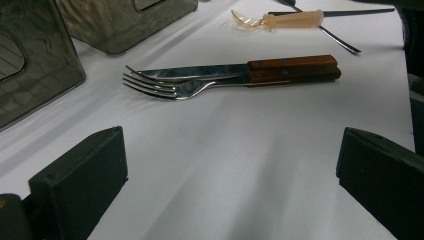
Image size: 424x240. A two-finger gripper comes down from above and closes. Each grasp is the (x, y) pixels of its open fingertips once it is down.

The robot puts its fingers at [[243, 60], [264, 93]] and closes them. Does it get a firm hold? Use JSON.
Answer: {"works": true}

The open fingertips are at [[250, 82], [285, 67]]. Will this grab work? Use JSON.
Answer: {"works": false, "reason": "too_narrow"}

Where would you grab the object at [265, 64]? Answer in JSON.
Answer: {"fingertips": [[244, 62], [262, 91]]}

